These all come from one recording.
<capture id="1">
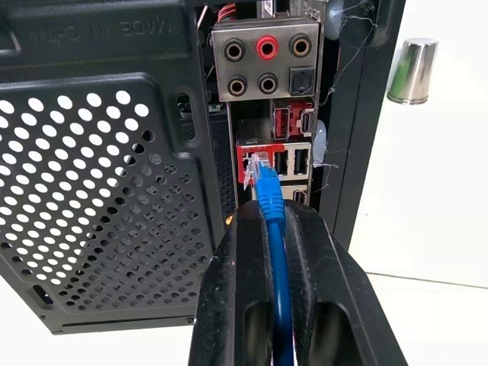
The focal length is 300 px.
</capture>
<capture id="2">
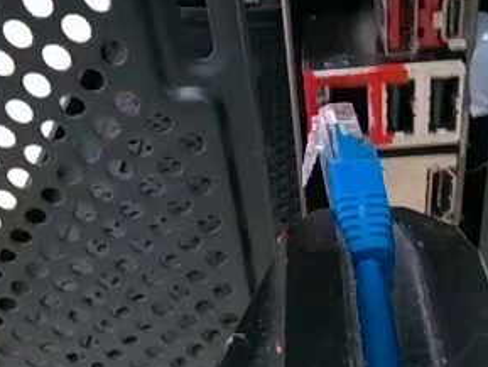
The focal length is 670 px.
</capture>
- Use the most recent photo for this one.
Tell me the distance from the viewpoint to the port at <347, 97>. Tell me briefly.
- It's roughly 0.139m from the lens.
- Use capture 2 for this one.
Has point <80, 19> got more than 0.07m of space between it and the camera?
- Yes.
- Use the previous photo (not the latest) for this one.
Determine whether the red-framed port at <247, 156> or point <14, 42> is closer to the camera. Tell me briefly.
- Point <14, 42>.
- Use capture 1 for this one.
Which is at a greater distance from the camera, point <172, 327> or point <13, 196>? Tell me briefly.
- That would be point <172, 327>.
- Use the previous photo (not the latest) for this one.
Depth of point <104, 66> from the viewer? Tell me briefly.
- Looks like 0.103m.
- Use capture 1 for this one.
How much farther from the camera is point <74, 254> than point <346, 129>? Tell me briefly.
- My estimate is 0.027m.
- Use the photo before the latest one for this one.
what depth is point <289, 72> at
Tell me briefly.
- Approximately 0.114m.
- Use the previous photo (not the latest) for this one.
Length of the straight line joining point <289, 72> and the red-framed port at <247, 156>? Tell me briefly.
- I get 0.040m.
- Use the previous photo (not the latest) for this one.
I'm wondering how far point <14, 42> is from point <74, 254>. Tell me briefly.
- My estimate is 0.104m.
